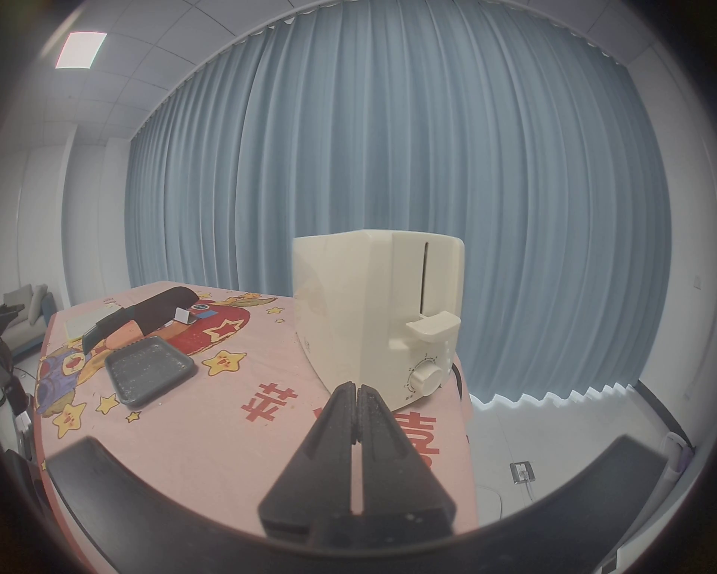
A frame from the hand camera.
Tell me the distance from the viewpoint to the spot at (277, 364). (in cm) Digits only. 23.1
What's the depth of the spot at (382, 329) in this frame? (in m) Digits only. 0.132
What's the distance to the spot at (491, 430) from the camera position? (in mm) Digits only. 756
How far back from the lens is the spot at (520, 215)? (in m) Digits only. 0.720
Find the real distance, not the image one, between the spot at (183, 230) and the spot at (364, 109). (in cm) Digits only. 169.3
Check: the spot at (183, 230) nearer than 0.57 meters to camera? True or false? false
